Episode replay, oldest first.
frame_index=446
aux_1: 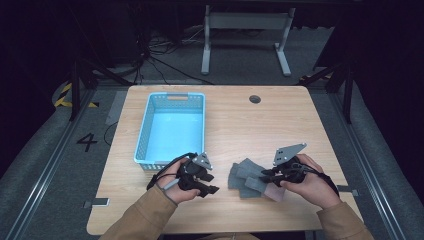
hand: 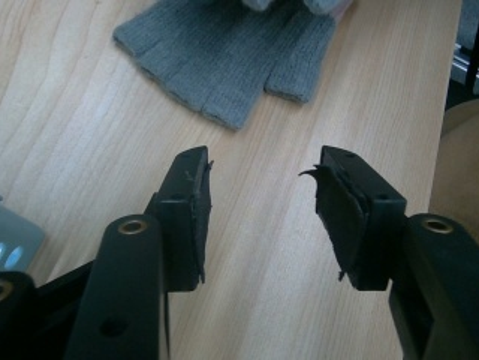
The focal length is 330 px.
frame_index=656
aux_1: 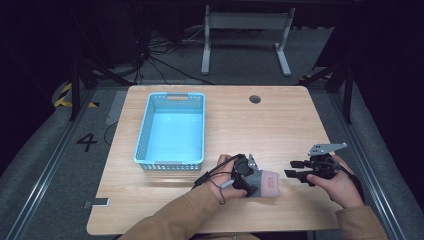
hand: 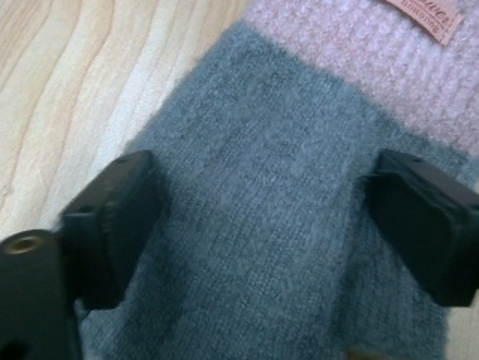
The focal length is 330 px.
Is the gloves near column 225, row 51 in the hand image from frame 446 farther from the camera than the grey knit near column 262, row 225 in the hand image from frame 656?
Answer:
yes
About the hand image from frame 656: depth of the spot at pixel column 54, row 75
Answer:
about 12.6 cm
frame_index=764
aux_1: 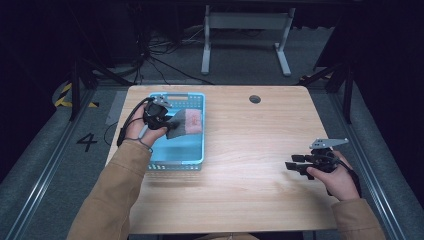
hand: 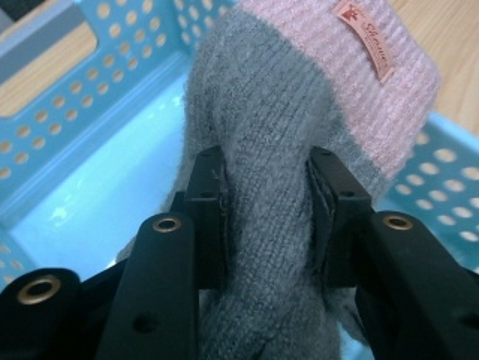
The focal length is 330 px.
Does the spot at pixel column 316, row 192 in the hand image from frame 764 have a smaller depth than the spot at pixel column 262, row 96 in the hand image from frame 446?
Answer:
yes
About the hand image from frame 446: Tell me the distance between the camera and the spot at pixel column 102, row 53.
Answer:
about 18.6 cm
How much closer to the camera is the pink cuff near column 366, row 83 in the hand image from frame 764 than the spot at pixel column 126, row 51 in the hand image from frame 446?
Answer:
7.8 cm
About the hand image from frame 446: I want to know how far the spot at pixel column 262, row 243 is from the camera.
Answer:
about 16.8 cm
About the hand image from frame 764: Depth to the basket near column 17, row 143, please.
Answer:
about 21.0 cm
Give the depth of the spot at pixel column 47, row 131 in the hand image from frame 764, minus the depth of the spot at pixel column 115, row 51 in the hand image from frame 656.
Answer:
9.3 cm
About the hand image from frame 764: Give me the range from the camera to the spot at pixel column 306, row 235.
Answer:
about 8.9 cm
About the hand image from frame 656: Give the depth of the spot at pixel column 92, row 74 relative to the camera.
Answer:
about 12.6 cm
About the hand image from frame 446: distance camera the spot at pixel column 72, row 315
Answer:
about 6.5 cm
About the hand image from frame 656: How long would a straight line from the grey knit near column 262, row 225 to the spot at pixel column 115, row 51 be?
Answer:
about 9.2 cm
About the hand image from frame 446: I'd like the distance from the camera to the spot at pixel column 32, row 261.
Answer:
about 14.6 cm
